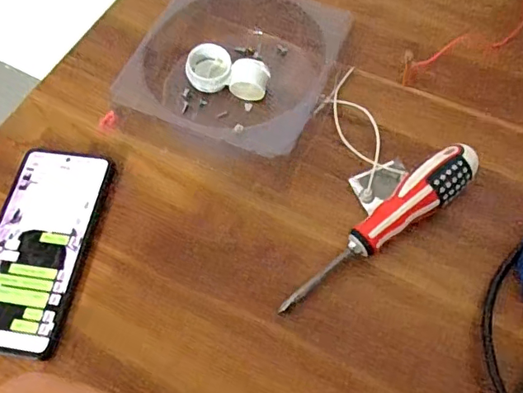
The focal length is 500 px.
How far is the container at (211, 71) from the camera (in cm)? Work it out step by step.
Edge pixels: (208, 42), (208, 93)
Actual size across the line of sight: about 4.6 cm
Size in pixels = 93 - 42 = 51 px
Depth = focal length * actual size / size in pixels = 500 * 4.6 / 51 = 45.1 cm
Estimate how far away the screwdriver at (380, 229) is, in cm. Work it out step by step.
Edge pixels: (278, 309), (478, 159)
Actual size across the line of sight: about 18.3 cm
Size in pixels = sqrt((478 - 278)^2 + (309 - 159)^2) = 250 px
Depth = focal length * actual size / size in pixels = 500 * 18.3 / 250 = 36.6 cm
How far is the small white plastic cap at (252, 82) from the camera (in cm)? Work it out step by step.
Edge pixels: (249, 58), (249, 101)
Actual size across the line of sight: about 3.8 cm
Size in pixels = 101 - 58 = 43 px
Depth = focal length * actual size / size in pixels = 500 * 3.8 / 43 = 44.2 cm
